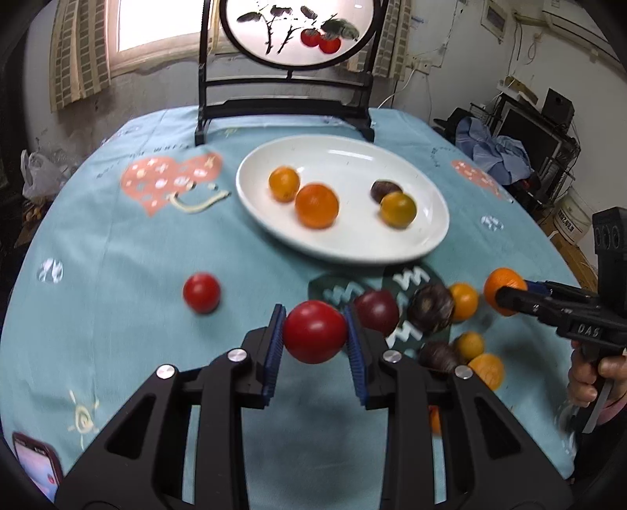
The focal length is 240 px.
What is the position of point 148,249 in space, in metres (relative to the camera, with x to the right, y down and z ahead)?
(-0.162, 0.001, 0.197)

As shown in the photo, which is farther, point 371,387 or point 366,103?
point 366,103

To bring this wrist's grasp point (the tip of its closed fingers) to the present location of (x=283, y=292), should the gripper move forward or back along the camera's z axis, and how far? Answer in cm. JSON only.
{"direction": "forward", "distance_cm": 6.4}

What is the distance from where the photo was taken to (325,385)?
15.0cm

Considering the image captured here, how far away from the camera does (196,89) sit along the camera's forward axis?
78.2 centimetres

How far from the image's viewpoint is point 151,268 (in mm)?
185

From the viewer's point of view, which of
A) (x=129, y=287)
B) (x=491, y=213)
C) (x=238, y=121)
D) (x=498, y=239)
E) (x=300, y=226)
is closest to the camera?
(x=129, y=287)

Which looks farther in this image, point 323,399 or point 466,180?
point 466,180

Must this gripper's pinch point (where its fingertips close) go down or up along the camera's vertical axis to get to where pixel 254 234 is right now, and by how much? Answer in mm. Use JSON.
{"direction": "up", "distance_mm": 49}

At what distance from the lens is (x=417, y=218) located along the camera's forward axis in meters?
0.28

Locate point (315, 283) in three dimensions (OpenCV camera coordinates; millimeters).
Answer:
(2, 29, 206)

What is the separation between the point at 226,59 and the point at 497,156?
4.298ft

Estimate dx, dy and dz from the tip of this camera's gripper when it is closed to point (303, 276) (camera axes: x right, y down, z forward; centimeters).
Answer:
(-0.8, -1.1, 7.7)

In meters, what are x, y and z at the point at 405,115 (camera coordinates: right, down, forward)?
(0.293, -0.428, 0.647)

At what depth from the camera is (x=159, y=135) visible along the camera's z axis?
37.8 cm

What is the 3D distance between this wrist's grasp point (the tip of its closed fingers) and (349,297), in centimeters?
8.1

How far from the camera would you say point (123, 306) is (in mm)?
155

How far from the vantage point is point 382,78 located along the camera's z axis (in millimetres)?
939

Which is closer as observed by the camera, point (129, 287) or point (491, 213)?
point (129, 287)

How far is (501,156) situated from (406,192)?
101.4cm

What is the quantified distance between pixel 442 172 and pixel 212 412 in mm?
481

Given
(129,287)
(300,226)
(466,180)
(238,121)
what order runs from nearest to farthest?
(129,287) → (300,226) → (466,180) → (238,121)

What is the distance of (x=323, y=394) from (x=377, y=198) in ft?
0.75

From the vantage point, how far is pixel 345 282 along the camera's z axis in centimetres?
21.3

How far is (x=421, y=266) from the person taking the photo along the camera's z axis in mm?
239

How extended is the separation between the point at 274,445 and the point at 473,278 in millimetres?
260

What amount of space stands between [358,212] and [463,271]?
14.4 cm
